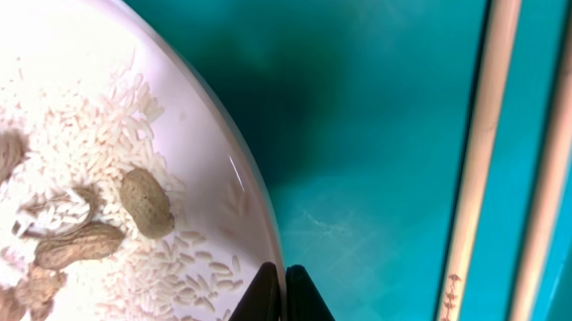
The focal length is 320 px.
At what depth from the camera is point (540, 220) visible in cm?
11.7

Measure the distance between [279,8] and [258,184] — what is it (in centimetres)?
5.9

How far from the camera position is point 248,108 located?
115mm

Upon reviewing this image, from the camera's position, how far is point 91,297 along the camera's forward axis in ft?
0.380

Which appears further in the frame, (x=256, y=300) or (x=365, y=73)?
(x=365, y=73)

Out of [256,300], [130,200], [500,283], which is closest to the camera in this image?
[256,300]

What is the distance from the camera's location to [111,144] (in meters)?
0.104

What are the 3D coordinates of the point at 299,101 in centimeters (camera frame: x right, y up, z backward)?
(0.5, 2.1, -11.3)

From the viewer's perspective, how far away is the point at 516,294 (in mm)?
129

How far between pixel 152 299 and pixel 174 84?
0.077 m

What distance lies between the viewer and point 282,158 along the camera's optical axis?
0.120 metres

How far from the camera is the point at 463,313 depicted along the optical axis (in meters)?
0.136

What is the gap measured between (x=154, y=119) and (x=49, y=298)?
8.0 centimetres

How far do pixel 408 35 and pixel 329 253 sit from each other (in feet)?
0.282

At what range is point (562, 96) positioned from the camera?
105 mm

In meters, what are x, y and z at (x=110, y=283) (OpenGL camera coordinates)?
(-0.063, -0.045, -0.114)

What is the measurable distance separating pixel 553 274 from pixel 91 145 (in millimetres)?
177

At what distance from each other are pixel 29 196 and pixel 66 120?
3.2 cm

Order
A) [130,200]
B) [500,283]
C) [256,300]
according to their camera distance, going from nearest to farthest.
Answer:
[256,300]
[130,200]
[500,283]

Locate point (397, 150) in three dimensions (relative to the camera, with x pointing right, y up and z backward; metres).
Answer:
(0.040, 0.004, -0.117)

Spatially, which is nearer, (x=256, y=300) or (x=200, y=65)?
(x=256, y=300)

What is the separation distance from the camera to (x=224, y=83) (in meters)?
0.113

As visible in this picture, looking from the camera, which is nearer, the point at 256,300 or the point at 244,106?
the point at 256,300
